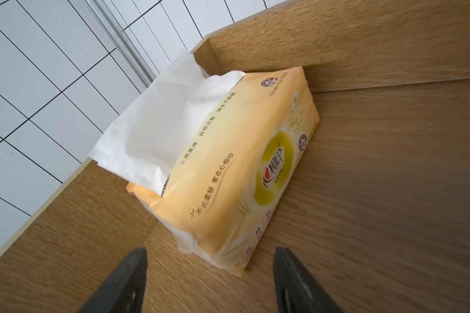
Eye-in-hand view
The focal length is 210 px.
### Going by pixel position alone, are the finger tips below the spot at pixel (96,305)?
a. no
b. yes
a

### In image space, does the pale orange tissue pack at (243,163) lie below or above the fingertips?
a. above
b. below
a

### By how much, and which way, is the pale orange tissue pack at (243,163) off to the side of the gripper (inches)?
Right: 0.7 in.

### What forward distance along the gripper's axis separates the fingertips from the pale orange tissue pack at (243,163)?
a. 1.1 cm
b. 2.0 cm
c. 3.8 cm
c

